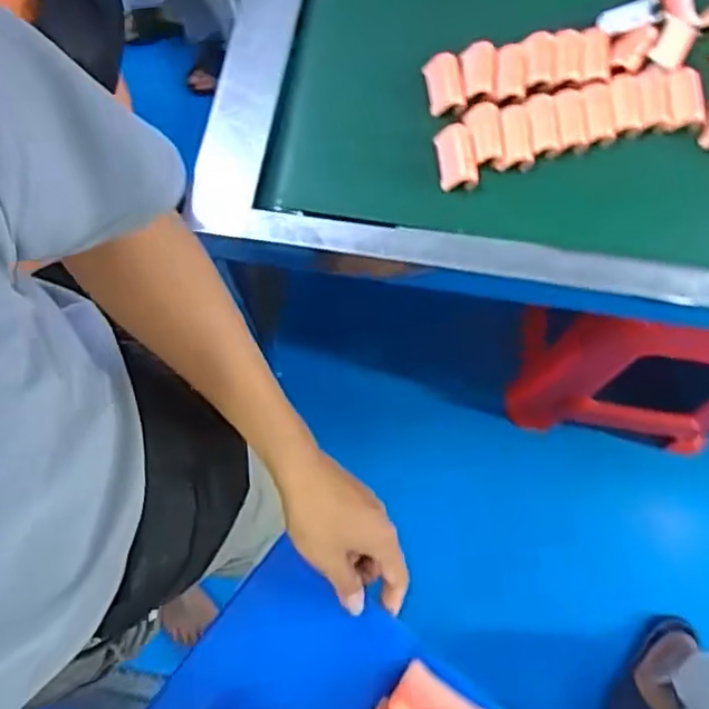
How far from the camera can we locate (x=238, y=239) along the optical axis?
0.826 m

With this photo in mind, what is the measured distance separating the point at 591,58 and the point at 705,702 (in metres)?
0.963

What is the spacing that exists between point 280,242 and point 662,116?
487 mm

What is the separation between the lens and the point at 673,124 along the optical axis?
0.846 meters

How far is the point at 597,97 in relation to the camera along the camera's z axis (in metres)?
0.855

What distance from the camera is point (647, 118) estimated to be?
0.846m

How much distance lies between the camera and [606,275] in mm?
818

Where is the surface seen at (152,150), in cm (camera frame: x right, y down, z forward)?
(-10.0, -10.2, 34.0)

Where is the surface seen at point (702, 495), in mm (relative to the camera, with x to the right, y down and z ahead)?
(896, 346, 1944)

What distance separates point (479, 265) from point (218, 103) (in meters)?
0.388

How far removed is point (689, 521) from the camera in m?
1.943

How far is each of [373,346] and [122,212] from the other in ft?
4.113

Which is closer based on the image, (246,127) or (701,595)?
(246,127)

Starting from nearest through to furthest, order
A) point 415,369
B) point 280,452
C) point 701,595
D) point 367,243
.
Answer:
1. point 280,452
2. point 367,243
3. point 415,369
4. point 701,595

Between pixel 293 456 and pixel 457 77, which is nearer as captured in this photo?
pixel 293 456

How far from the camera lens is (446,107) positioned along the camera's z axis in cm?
85.8

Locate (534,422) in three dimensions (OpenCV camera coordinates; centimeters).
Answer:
(34.9, 12.2, 144.3)

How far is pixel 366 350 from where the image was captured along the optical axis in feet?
5.299

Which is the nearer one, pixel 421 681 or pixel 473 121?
pixel 421 681

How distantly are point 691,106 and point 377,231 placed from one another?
1.367ft

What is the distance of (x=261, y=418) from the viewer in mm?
566

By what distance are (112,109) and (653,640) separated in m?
1.391

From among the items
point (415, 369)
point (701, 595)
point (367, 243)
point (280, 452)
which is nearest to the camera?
point (280, 452)
